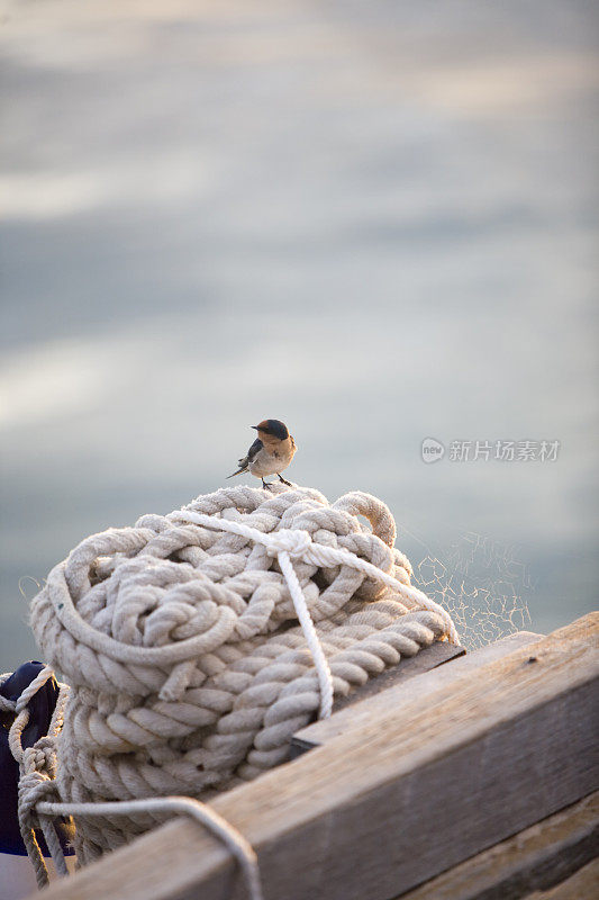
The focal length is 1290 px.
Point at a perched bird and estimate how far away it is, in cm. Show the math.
Location: (269, 451)
Endpoints: (255, 476), (283, 423)
Size in pixels = √((283 - 255)² + (476 - 423)²) = 60 px
Physical size ≈ 10.0 cm
Depth = focal length × physical size / size in pixels = 1290 × 10.0 / 60 = 215.0 cm
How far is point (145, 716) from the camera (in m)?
0.948
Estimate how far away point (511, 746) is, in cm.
85.5
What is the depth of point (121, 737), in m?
0.960
